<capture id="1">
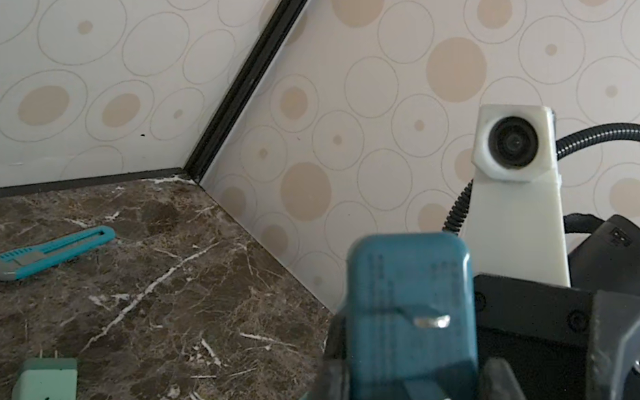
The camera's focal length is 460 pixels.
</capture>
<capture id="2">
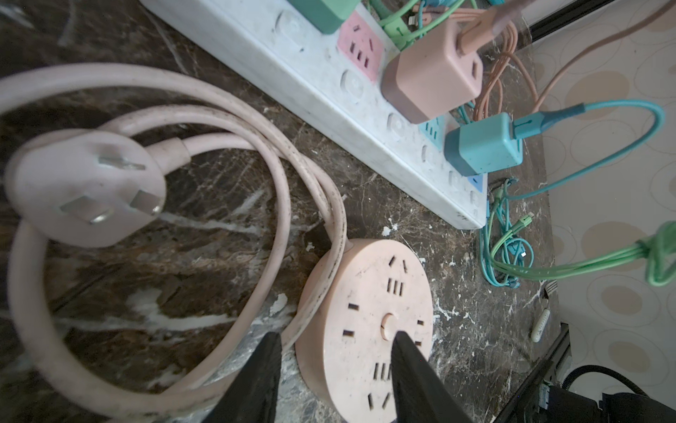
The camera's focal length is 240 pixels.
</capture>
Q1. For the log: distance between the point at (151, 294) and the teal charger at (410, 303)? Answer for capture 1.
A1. 59.0 centimeters

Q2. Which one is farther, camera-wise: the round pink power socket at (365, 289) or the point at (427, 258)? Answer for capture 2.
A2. the point at (427, 258)

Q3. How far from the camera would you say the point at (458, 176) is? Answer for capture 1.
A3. 75.9 centimeters

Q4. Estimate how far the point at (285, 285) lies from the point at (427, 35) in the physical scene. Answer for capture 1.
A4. 45.8 centimeters

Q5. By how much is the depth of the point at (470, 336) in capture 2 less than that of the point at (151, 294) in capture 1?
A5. 37.4 centimeters

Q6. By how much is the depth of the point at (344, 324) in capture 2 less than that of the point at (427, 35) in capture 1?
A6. 62.3 centimeters

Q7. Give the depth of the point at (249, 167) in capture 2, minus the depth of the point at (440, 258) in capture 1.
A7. 2.8 centimeters

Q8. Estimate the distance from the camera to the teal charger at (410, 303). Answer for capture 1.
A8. 9.9 centimeters

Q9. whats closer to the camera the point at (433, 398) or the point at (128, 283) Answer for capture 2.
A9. the point at (433, 398)

